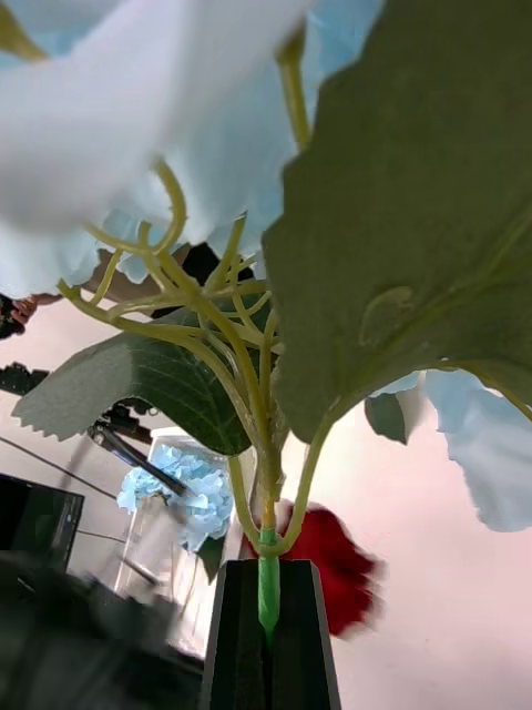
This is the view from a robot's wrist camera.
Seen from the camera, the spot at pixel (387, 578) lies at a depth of 40.1 centimeters.
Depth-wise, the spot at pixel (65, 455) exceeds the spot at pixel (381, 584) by 166.9 centimeters.
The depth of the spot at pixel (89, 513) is 201.4 centimeters.
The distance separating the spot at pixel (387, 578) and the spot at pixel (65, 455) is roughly 199.0 centimeters.
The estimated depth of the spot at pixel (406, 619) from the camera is 37.0 centimeters.
